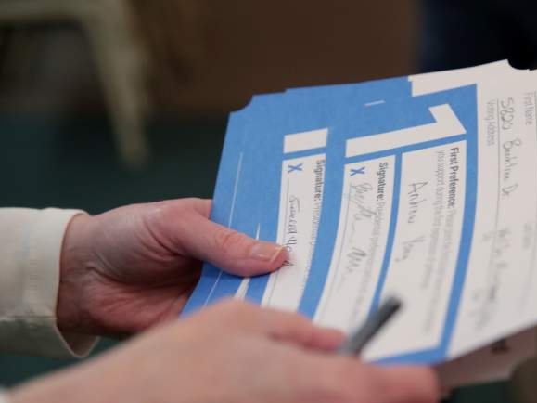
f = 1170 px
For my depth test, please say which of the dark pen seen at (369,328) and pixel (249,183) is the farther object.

Pixel (249,183) is further away.

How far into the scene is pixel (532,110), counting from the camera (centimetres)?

About 67.7 cm from the camera.

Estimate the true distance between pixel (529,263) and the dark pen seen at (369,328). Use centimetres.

My estimate is 8.9 cm.

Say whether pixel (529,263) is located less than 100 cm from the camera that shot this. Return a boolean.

true

